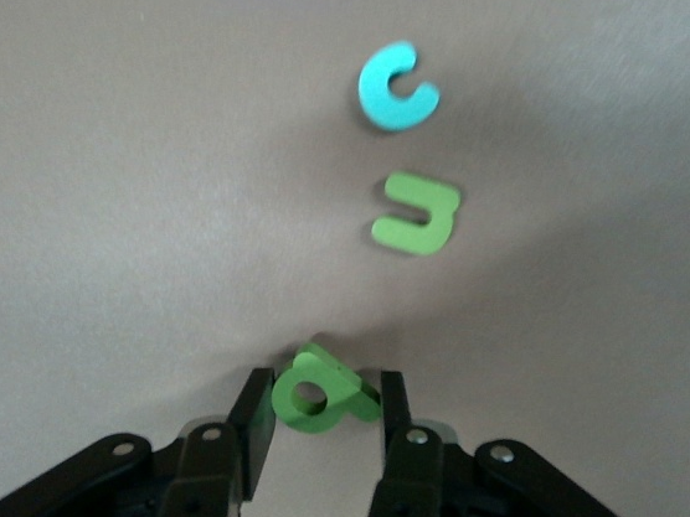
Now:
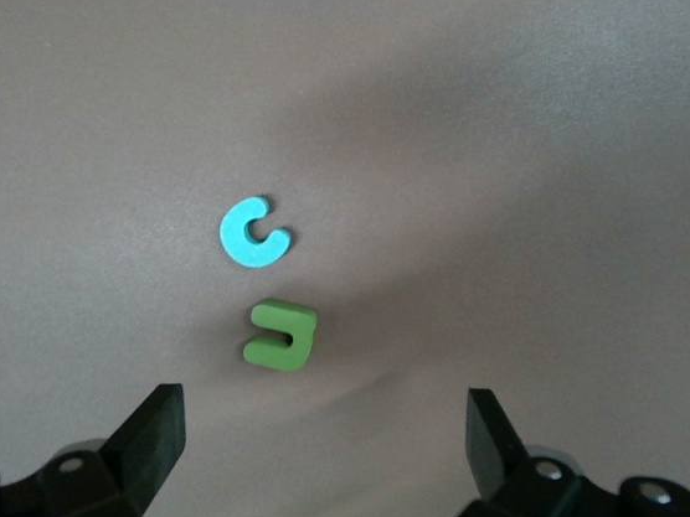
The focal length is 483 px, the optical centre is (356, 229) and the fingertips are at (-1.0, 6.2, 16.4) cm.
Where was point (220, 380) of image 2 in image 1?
[338, 263]
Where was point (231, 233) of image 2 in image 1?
[371, 87]
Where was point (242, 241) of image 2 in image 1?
[383, 97]
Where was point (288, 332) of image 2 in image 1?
[427, 208]
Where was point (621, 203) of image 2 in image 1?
out of view
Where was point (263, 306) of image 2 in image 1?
[400, 177]
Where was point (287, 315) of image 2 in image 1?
[427, 188]
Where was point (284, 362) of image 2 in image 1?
[419, 244]
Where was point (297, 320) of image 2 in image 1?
[438, 195]
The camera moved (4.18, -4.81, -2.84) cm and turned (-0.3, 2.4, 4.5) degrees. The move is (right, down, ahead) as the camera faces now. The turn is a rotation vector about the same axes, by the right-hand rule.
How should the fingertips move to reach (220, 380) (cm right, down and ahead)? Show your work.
In image 1: (338, 263)
Lens distortion: small
Without the rotation = (338, 263) rotated by (0.3, -2.4, -4.5) degrees = (320, 263)
Shift in y = 263 - 380 = -117 px
Pixels from centre = 263 - 229 = 34 px
Depth = (focal length * move down - pixels from centre * move ahead) / shift = (483 * (-4.81) - 34 * (-2.84)) / (-117) = (-2323.23 - (-96.56)) / (-117) = -2226.67 / (-117) = 19.0 cm
Right of the camera = (x - centre x) * depth / focal length = (220 - 356) * 19.0 / 483 = -5.3 cm
Down from the camera = (y - centre y) * depth / focal length = (380 - 229) * 19.0 / 483 = 5.9 cm
Offset = (right, down, depth) - fingertips = (-5.3, 5.9, 19.0) - (-1.0, 6.2, 16.4) = (-4.3, -0.3, 2.6) cm
Would the fingertips close on that exact spot? no
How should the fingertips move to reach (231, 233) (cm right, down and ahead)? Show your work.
In image 1: (371, 87)
Lens distortion: small
Without the rotation = (371, 87) rotated by (0.3, -2.4, -4.5) degrees = (339, 84)
Shift in y = 84 - 233 = -149 px
Pixels from centre = 84 - 229 = -145 px
Depth = (focal length * move down - pixels from centre * move ahead) / shift = (483 * (-4.81) - (-145) * (-2.84)) / (-149) = (-2323.23 - 411.8) / (-149) = -2735.03 / (-149) = 18.4 cm
Right of the camera = (x - centre x) * depth / focal length = (231 - 356) * 18.4 / 483 = -4.8 cm
Down from the camera = (y - centre y) * depth / focal length = (233 - 229) * 18.4 / 483 = 0.2 cm
Offset = (right, down, depth) - fingertips = (-4.8, 0.2, 18.4) - (-1.0, 6.2, 16.4) = (-3.8, -6.0, 2.0) cm
Would the fingertips close on that exact spot? no
